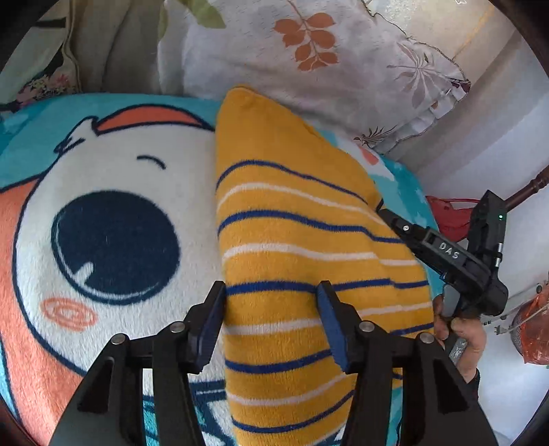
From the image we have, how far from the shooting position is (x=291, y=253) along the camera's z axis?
0.11 metres

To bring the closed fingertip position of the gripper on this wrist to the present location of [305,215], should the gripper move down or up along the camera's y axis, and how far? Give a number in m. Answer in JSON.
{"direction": "up", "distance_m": 0.044}

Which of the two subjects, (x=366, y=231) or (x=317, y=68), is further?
(x=317, y=68)

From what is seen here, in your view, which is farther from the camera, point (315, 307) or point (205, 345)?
point (315, 307)

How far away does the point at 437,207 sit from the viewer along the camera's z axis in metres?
0.54

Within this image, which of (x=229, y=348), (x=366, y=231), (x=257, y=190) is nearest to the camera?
(x=229, y=348)

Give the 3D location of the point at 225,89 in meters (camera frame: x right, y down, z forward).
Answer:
(-0.058, -0.173, 0.213)

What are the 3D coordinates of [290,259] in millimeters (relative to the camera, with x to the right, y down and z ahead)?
(9, 15, 112)

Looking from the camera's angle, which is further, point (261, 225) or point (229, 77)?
point (229, 77)

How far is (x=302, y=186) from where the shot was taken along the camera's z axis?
0.14 metres

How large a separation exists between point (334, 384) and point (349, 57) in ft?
1.01

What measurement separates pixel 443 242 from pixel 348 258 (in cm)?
10.2

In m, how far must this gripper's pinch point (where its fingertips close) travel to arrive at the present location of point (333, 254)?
0.04

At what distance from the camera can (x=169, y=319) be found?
0.397 ft

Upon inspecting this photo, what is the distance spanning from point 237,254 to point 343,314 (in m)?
0.06

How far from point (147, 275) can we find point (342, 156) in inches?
8.66

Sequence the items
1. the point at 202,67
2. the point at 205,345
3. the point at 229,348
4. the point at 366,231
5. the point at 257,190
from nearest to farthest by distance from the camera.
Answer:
the point at 205,345 → the point at 229,348 → the point at 257,190 → the point at 366,231 → the point at 202,67

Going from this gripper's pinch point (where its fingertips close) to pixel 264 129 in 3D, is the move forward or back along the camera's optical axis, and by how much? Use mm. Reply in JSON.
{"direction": "forward", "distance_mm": 37}

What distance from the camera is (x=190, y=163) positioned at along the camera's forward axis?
7.04 inches

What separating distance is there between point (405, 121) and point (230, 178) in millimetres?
345

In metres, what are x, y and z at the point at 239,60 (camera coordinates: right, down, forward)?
(-0.036, -0.187, 0.174)

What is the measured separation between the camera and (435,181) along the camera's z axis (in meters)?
0.52

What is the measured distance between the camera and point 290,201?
0.429 feet

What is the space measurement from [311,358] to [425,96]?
0.39 metres

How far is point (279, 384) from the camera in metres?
0.09

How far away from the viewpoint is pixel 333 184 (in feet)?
0.55

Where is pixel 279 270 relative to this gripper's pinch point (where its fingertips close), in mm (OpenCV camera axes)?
(3, -14, -23)
